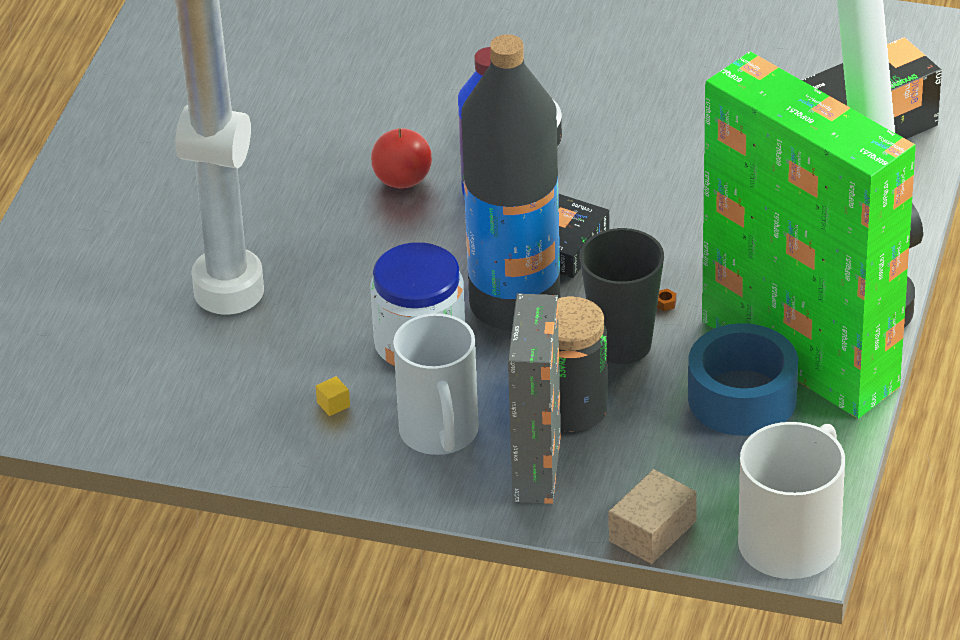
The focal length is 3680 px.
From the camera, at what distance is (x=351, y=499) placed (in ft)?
10.990

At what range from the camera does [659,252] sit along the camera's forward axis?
342.5 cm

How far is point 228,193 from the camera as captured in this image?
345.7cm

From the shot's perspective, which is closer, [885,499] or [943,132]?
[943,132]

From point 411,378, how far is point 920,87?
2.192 feet

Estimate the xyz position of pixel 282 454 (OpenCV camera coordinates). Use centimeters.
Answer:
(-18.2, 12.4, 339.6)

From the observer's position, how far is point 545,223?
11.285 ft

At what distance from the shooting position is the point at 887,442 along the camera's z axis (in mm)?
3387

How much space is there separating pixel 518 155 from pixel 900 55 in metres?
0.516

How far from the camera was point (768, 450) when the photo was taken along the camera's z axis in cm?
327.1

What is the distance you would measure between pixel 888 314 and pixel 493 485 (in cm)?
39.3

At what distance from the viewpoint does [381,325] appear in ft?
11.320

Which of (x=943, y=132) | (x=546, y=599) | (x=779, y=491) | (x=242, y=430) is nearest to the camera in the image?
(x=779, y=491)

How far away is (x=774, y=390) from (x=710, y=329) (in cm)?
15.4

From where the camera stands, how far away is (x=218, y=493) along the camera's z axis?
3.363 metres

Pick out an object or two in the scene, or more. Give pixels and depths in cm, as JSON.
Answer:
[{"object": "box", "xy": [807, 228], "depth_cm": 331.6}]

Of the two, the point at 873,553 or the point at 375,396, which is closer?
the point at 375,396

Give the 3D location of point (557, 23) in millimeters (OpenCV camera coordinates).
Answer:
(81, -312, 3865)
